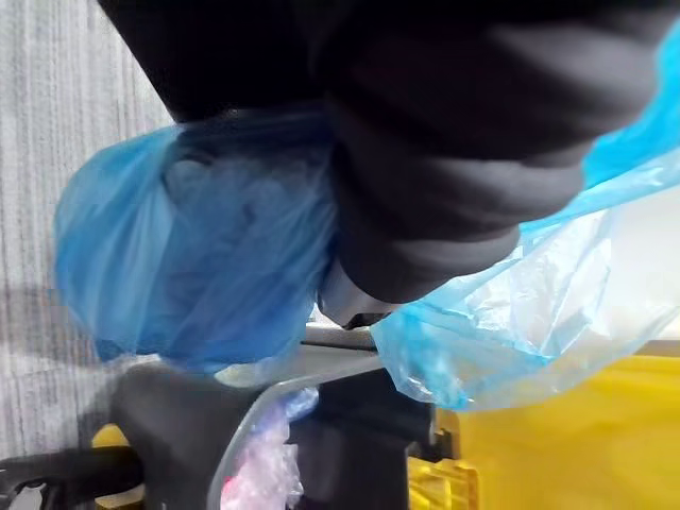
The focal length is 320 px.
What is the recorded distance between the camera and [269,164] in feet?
0.277

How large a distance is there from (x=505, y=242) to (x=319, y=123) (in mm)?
55

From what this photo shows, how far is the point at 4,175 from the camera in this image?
398 millimetres

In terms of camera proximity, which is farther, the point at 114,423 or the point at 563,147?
the point at 114,423

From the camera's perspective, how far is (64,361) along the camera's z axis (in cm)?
42.3

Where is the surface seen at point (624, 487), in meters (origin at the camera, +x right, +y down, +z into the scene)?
(0.264, 0.212, 0.300)

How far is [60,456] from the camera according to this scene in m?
0.411

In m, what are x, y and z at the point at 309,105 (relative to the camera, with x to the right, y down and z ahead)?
(-0.010, -0.040, 0.081)

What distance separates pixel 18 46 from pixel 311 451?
708 mm

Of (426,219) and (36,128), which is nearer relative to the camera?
(426,219)

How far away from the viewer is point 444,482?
398 mm

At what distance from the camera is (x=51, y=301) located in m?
0.421

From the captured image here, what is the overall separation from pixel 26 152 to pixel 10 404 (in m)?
0.318

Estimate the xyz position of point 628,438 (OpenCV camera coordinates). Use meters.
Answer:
(0.266, 0.164, 0.300)

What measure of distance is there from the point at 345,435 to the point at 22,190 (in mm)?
546

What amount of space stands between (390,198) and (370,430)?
1.496 feet

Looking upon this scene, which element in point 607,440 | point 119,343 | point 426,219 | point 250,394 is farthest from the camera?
point 607,440

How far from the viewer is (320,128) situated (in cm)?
8.1

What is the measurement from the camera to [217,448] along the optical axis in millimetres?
210

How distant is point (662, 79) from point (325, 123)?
5.17 inches

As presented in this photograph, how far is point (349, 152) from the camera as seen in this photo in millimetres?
70

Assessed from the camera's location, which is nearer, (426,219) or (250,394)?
(426,219)

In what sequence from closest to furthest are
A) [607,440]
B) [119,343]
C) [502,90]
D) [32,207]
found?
[502,90] < [119,343] < [607,440] < [32,207]
